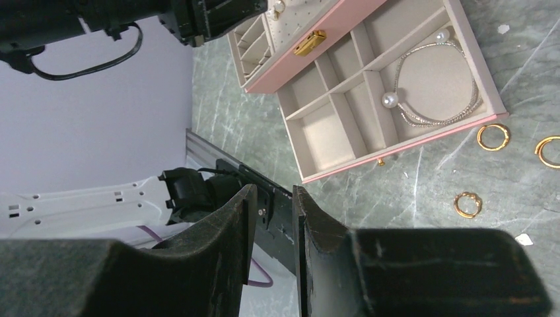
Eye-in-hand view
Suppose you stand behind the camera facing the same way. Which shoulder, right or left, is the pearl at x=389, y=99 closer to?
Right.
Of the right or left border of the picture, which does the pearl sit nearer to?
Right.
